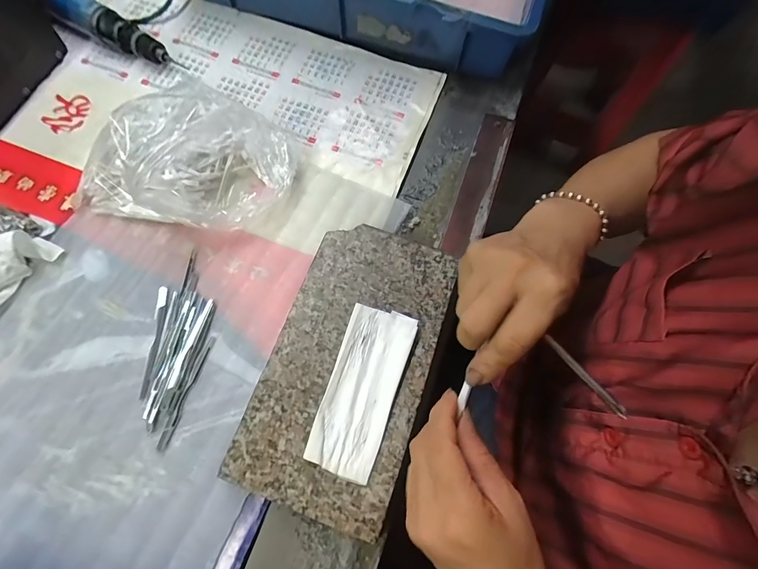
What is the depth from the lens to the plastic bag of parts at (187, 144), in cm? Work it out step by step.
Edge pixels: (89, 154), (299, 154)
Real size across the line of sight ~ 21.1 cm
Size in the image = 299 - 89 = 210 px
Focal length ~ 360 px
Depth = focal length * real size / size in the image = 360 * 21.1 / 210 = 36.2 cm
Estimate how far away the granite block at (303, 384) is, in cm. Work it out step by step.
Edge pixels: (413, 241), (297, 513)
Real size across the line of sight ~ 26.4 cm
Size in the image = sqrt((413 - 297)**2 + (513 - 241)**2) = 296 px
Depth = focal length * real size / size in the image = 360 * 26.4 / 296 = 32.1 cm
